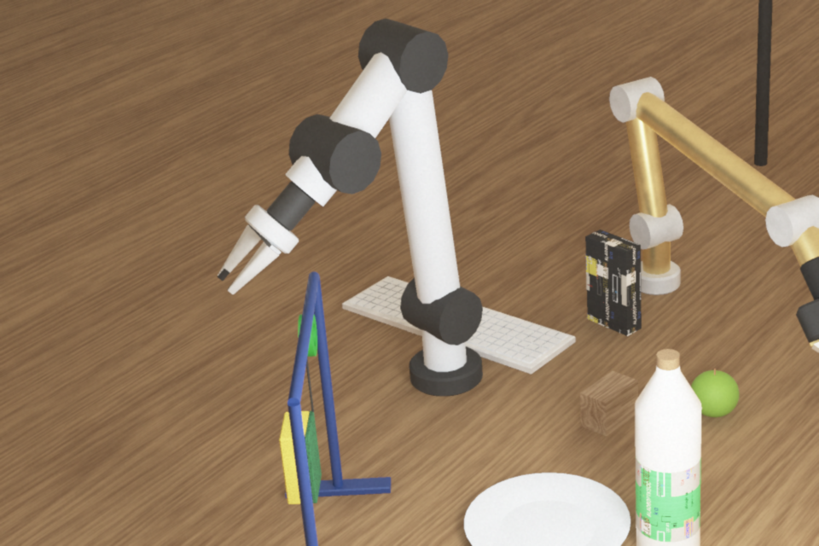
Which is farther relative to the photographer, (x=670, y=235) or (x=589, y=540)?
(x=670, y=235)

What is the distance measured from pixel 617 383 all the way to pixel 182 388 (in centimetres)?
75.1

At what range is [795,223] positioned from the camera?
2413 millimetres

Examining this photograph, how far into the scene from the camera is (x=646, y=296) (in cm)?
283.3

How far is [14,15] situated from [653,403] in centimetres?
326.1

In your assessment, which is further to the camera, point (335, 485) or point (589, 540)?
point (335, 485)

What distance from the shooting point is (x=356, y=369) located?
105.28 inches

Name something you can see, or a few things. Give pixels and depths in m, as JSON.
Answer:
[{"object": "block", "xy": [608, 403], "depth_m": 2.410}, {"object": "bottle", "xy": [668, 457], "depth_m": 2.053}]

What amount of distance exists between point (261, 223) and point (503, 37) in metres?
2.12

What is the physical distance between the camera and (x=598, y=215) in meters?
3.16

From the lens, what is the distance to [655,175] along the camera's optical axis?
2.77 meters

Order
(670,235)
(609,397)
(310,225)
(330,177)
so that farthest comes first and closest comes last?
(310,225) > (670,235) > (609,397) > (330,177)

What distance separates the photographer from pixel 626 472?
234.0cm

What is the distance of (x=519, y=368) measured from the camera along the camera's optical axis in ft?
8.62

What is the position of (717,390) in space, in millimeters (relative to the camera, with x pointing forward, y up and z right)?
(2416, -183, 482)

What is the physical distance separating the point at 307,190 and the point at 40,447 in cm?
67.9

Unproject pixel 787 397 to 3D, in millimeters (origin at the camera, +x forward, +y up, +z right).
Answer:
(2493, -200, 611)

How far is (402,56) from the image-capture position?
2.27 metres
